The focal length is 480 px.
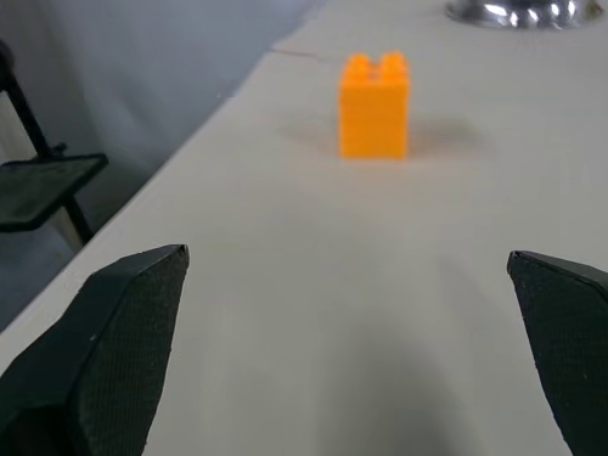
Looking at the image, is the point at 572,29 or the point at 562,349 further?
the point at 572,29

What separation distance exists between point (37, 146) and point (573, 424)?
39.84 inches

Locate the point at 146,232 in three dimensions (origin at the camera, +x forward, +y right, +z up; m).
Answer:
(0.221, -0.072, -0.002)

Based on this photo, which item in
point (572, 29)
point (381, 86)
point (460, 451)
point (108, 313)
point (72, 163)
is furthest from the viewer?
point (72, 163)

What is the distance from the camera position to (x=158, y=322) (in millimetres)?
84

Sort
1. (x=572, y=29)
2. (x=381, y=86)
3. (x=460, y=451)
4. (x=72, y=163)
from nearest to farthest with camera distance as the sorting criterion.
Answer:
(x=460, y=451) → (x=381, y=86) → (x=572, y=29) → (x=72, y=163)

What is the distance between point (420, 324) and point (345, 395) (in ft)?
0.113

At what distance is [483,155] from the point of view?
236 millimetres

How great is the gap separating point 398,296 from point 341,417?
0.049m

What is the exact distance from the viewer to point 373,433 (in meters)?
0.122

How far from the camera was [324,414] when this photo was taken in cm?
12.7

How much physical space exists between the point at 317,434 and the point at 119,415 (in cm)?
6.8

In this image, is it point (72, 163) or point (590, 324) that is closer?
point (590, 324)

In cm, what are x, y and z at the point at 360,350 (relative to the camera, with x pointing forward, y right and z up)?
(14.3, 1.7, -3.7)

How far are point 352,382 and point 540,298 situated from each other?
0.206ft

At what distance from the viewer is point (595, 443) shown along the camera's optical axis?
0.230 ft

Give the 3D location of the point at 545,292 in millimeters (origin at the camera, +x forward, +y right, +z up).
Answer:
(88, 45, -12)

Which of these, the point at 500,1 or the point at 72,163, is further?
the point at 72,163

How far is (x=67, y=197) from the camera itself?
75.6 centimetres

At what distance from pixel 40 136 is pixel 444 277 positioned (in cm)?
93.6

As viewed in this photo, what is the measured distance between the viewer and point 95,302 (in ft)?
0.233

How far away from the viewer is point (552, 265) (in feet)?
0.286

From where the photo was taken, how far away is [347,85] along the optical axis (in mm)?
240
